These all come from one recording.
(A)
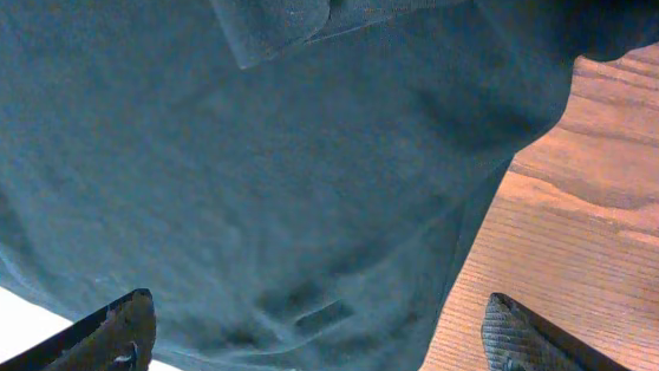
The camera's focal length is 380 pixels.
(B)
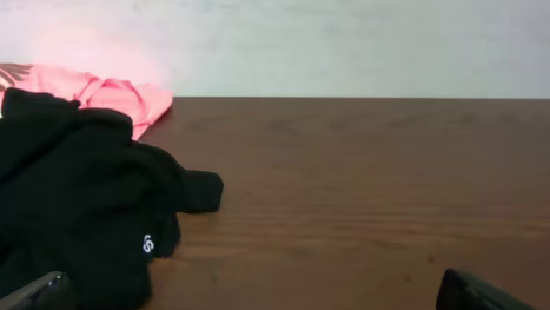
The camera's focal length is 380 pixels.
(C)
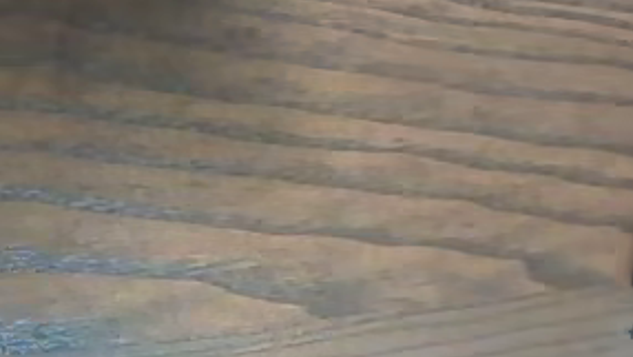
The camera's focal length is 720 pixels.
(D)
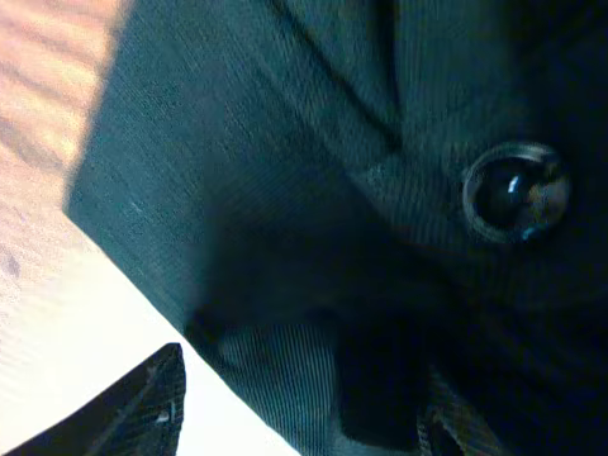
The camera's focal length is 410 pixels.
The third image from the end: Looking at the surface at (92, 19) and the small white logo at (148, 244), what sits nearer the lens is the small white logo at (148, 244).
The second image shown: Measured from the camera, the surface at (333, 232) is 37 cm away.
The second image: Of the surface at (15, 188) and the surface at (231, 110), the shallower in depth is the surface at (15, 188).
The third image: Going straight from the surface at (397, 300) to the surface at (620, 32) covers 12 cm.
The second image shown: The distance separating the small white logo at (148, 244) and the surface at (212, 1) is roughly 38 cm.
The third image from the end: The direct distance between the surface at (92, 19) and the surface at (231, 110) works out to 23 cm.
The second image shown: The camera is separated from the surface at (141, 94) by 54 cm.
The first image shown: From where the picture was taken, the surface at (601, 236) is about 23 cm away.
